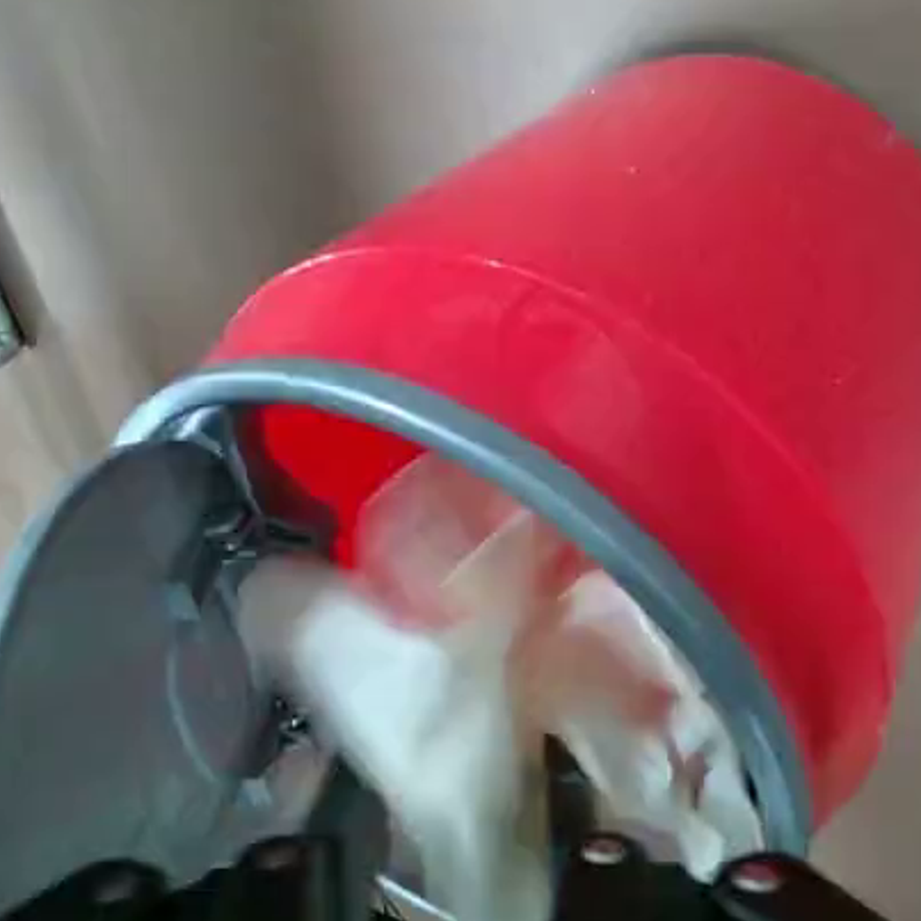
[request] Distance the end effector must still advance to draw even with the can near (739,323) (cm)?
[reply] 1.6
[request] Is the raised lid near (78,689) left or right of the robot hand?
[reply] left
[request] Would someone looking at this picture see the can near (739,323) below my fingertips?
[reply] no
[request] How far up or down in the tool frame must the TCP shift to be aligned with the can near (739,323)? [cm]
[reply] 7.9 up
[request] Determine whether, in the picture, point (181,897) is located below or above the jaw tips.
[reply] below
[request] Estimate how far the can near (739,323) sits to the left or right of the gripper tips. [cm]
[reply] 5.0 right
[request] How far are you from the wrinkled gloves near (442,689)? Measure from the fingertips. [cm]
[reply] 1.7
